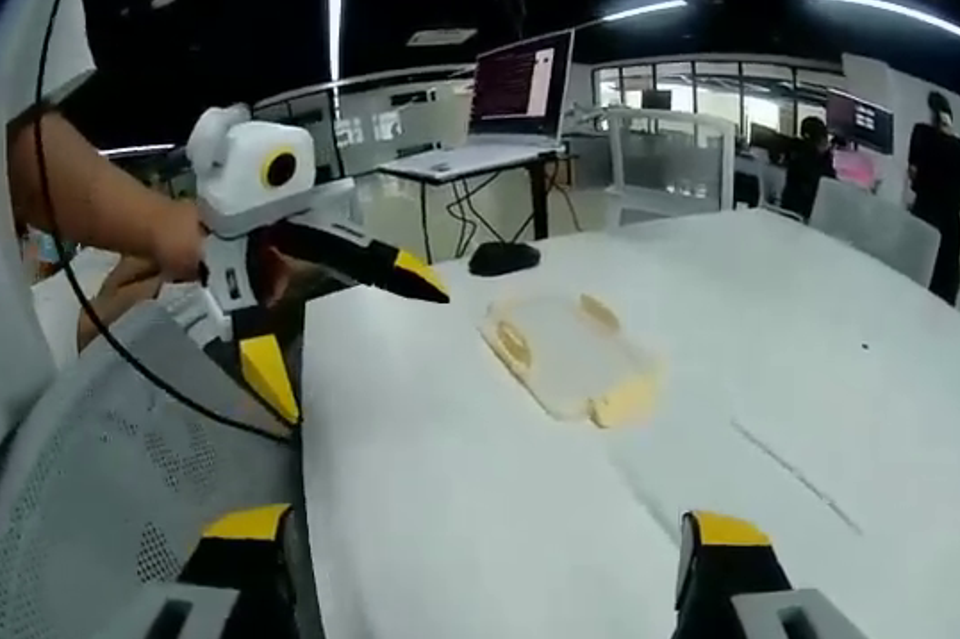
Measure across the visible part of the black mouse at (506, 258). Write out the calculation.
Physical size ≈ 9.7 cm
Endpoints: (471, 258), (539, 258)
Size in the image = 539 − 471 = 68 px
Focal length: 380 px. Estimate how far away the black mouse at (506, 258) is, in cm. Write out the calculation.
Distance from the camera = focal length × physical size ÷ size in the image = 380 × 9.7 ÷ 68 = 54.2 cm
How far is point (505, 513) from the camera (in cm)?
21.1
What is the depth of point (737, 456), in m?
0.215
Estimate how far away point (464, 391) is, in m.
0.313
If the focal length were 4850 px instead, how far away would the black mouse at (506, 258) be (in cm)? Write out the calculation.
Distance from the camera = focal length × physical size ÷ size in the image = 4850 × 9.7 ÷ 68 = 691.8 cm
